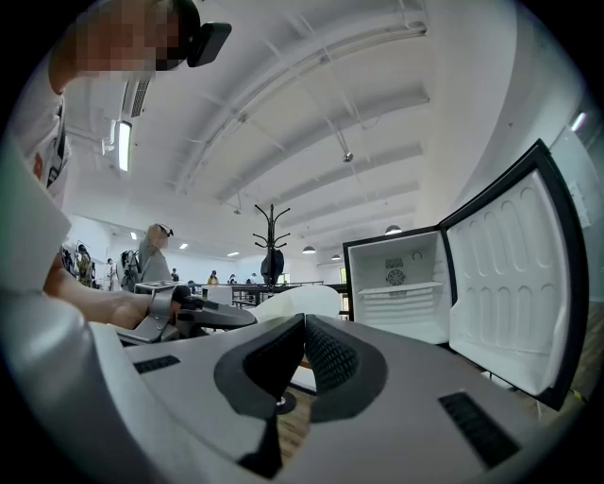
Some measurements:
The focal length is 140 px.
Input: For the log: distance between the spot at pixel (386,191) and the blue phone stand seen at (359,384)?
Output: I can't tell, because I don't see any blue phone stand.
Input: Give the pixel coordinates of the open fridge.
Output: (396,302)
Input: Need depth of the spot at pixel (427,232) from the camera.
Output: 0.50m
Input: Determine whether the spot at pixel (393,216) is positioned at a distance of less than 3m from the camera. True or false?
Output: false
